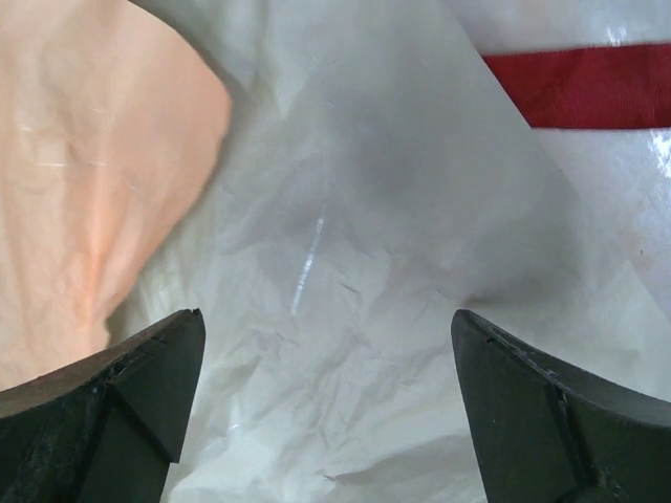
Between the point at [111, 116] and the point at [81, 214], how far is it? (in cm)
Best guess: 4.8 centimetres.

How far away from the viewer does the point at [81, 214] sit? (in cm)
Estimated at 20.2 centimetres.

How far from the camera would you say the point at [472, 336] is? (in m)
Depth: 0.125 metres.

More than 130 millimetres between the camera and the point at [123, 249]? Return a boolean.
True

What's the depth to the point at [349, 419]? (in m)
Roughly 0.206 metres from the viewpoint.

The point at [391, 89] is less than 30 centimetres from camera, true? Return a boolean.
True

